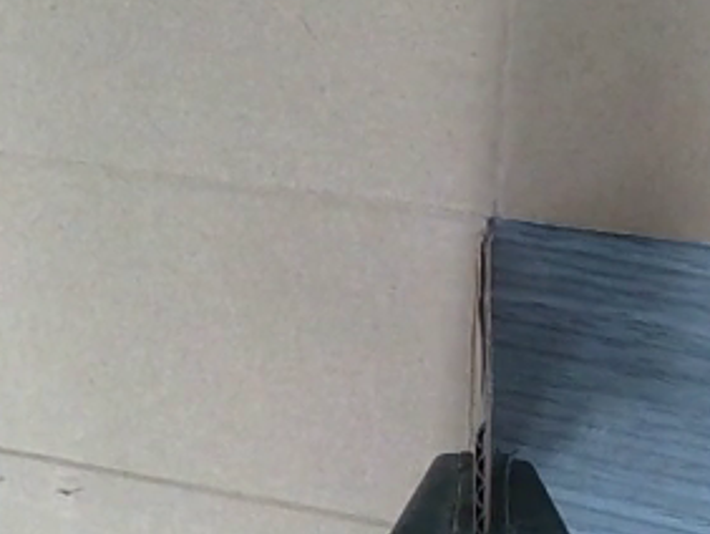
Question: What's the depth of the spot at pixel <592, 381> in this frame?
A) 3.3 inches B) 6.2 inches
Answer: B

Question: I'd like the distance from the camera to the spot at pixel <119, 212>.
A) 7.0 inches B) 4.0 inches
Answer: A

Question: If I'm looking through this camera, how far away is the spot at pixel <84, 258>?
A) 15.2 inches B) 7.2 inches
Answer: B

Question: Is it the spot at pixel <217, 348> or the spot at pixel <446, 227> that's farther from the camera?
A) the spot at pixel <217, 348> B) the spot at pixel <446, 227>
Answer: A

Question: I'd like to know which is nearer the camera: the spot at pixel <399, 338> or the spot at pixel <590, 175>.
A) the spot at pixel <399, 338> B) the spot at pixel <590, 175>
Answer: B

Question: Can you estimate how far the spot at pixel <590, 175> is from the spot at pixel <592, 381>?
A) 2.1 inches B) 0.9 inches C) 1.4 inches
Answer: C

Question: I want to know how far the spot at pixel <399, 338> is from the spot at pixel <119, 212>.
A) 1.0 inches B) 3.0 inches C) 2.1 inches D) 1.4 inches
Answer: C

